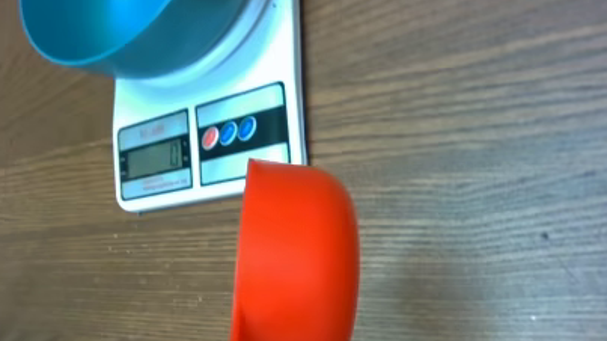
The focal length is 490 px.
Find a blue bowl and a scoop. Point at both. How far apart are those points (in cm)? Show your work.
Blue bowl: at (106, 33), depth: about 35.4 cm
Scoop: at (297, 263), depth: about 10.4 cm
Offset across the image: about 19.0 cm
Depth offset = 35.4 - 10.4 = 25.0 cm
Distance = sqrt(offset across the image^2 + depth offset^2) = sqrt(19.0^2 + 25.0^2) = 31.4 cm
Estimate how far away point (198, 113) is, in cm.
33.0
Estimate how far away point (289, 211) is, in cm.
10.9
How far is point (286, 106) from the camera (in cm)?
29.6
